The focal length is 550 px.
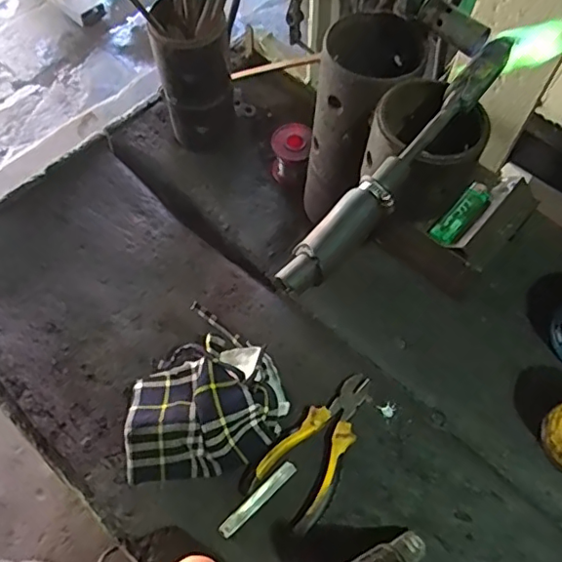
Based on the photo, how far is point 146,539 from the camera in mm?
502

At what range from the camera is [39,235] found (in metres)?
0.656

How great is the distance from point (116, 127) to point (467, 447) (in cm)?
56.6

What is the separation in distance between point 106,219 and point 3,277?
0.133 m

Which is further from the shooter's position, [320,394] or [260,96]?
[260,96]

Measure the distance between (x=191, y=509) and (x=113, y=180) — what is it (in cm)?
39.2

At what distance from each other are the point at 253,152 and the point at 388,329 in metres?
0.284

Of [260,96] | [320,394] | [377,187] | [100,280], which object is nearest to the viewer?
[377,187]

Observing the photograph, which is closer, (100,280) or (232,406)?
(232,406)

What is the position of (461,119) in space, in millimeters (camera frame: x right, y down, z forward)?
(140, -125, 431)

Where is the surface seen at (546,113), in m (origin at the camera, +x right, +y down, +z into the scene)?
(0.504, -0.317, 1.051)

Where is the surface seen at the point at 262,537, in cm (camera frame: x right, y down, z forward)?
(-1.6, 23.3, 50.5)

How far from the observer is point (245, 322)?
604mm

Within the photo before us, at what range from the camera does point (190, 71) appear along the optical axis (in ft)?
1.944

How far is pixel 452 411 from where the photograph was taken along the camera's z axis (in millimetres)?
558

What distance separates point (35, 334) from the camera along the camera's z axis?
602 mm

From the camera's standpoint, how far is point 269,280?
0.634 m

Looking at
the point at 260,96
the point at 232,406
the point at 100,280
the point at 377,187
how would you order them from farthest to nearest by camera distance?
the point at 260,96, the point at 100,280, the point at 232,406, the point at 377,187

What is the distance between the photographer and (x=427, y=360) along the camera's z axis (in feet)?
1.924

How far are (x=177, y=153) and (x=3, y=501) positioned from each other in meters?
1.028

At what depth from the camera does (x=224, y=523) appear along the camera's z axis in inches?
20.03

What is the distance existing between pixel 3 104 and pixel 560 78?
83.80 inches

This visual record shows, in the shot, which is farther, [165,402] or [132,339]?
[132,339]
